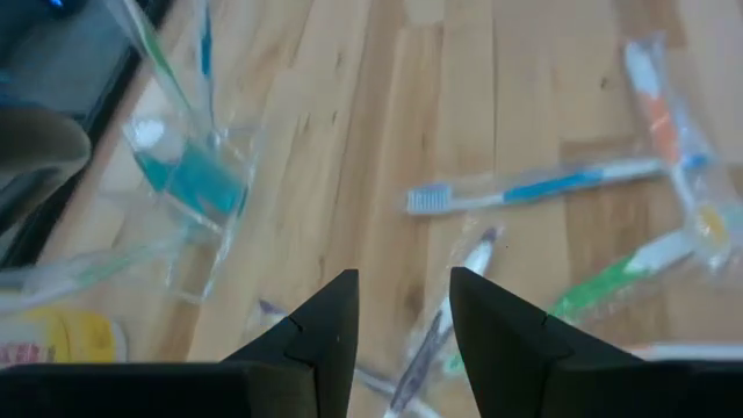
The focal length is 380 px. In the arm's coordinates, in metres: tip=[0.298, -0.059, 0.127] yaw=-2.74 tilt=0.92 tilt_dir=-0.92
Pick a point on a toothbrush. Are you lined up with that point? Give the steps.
Toothbrush: at (434, 199)
Spot straight below the gripper: (460, 356)
Offset right in the image ≈ -0.004 m
Offset up in the image ≈ 0.101 m
Image right, in the arm's axes = (cos(yaw), sin(yaw)) = (cos(-2.74), sin(-2.74)) = (-0.920, -0.391)
Image up, in the arm's axes = (-sin(yaw), cos(yaw)) = (0.391, -0.920)
Move = offset right * image right + offset up * image up = -0.004 * (-0.920, -0.391) + 0.101 * (0.391, -0.920) = (0.043, -0.091) m
Goal = tip + move = (0.298, -0.059) + (0.043, -0.091) = (0.341, -0.150) m
Distance to move = sqrt(0.043^2 + (-0.091)^2) = 0.101 m
Lined up (within 0.02 m)? 0.101 >= 0.02, so no
